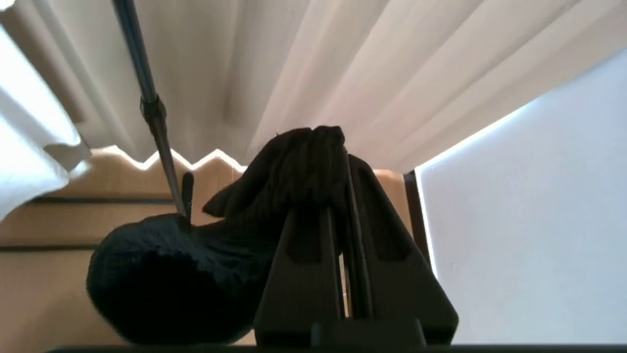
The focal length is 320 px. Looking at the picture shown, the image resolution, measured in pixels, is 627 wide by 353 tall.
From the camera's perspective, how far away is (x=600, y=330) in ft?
2.69

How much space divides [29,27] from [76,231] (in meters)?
0.74

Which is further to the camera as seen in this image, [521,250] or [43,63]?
[521,250]

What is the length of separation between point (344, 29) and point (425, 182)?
1.00 metres

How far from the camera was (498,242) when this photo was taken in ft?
3.63

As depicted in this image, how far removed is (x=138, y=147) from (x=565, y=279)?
1.40 metres

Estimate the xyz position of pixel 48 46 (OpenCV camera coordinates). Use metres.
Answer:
(-0.512, -0.250, 0.607)

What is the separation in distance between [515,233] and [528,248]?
0.06m

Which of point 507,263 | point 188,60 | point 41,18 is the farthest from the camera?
point 507,263

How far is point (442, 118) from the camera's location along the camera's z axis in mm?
1091

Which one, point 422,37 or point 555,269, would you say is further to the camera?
point 555,269

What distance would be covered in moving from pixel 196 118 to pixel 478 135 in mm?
1038

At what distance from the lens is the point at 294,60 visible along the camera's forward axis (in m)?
0.74

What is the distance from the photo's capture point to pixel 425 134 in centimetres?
121.6

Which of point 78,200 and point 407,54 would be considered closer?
point 407,54

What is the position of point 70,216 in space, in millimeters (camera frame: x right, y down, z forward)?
(-826, 142, 1066)

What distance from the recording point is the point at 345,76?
32.48 inches

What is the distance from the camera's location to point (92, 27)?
0.61 metres

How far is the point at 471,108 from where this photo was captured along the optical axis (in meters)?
1.03

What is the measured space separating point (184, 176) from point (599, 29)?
4.273ft

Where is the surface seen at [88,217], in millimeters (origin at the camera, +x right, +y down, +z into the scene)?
(-774, 148, 1085)

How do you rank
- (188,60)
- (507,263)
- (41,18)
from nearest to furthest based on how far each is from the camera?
(41,18), (188,60), (507,263)

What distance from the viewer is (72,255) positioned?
1034 mm
